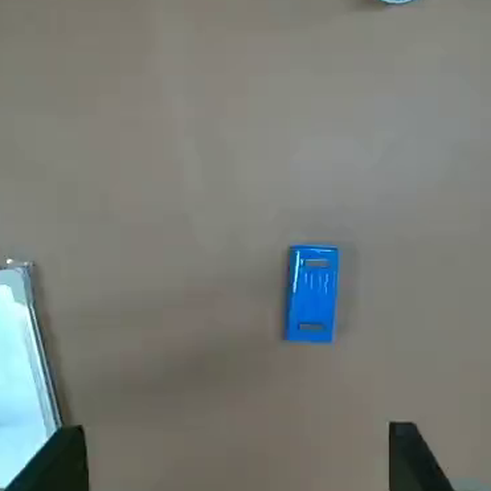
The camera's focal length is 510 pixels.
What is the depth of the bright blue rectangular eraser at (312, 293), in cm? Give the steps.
Physical span: about 10.7 cm
Opposite edges: (310, 342), (314, 247)
Span in pixels = sqrt((314 - 310)^2 + (342 - 247)^2) = 95 px
Distance from the camera = focal length * physical span / span in pixels = 510 * 10.7 / 95 = 57.4 cm
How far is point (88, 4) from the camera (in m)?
0.584
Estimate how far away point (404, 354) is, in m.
0.608
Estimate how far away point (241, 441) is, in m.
0.620
